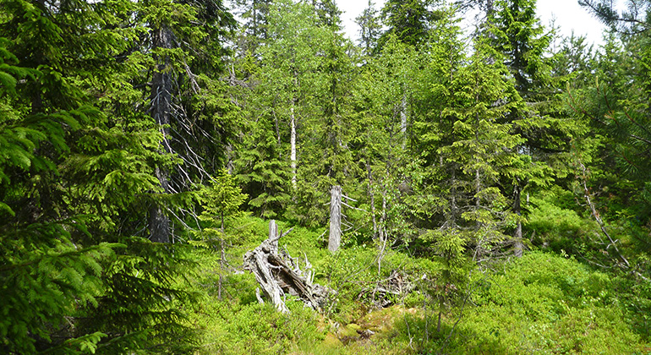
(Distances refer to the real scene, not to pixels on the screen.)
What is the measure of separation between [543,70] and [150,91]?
49.8 ft

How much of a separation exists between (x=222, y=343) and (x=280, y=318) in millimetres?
1991

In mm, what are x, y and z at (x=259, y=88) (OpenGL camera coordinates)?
(-4970, 6680, -23391)

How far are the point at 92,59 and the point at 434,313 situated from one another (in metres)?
9.76

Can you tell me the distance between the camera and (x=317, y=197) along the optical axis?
54.1ft

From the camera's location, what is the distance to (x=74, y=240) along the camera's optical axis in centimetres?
369

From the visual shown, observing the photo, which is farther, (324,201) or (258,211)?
(258,211)

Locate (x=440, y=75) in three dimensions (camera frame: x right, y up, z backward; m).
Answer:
(5.13, 4.53, -13.88)

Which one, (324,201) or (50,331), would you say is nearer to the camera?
(50,331)

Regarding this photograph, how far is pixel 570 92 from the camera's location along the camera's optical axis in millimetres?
5547

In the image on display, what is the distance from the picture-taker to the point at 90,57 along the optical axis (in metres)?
3.57

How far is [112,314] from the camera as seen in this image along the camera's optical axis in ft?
10.8

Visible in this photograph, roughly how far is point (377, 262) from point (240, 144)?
6782 mm

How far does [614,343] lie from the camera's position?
7.59 m

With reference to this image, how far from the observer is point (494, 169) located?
41.2 ft

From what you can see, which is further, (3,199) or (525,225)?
(525,225)

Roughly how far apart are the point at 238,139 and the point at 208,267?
4.72 metres

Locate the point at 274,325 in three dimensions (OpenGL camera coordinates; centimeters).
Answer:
(-134, -388, -816)

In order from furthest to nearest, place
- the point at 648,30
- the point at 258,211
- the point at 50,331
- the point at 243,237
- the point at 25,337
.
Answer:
the point at 258,211 → the point at 243,237 → the point at 648,30 → the point at 50,331 → the point at 25,337

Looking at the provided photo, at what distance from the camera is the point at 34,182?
301cm

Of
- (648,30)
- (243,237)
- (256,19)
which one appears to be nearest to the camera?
(648,30)

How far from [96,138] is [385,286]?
10.0 m

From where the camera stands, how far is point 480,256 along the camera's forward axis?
12.4 m
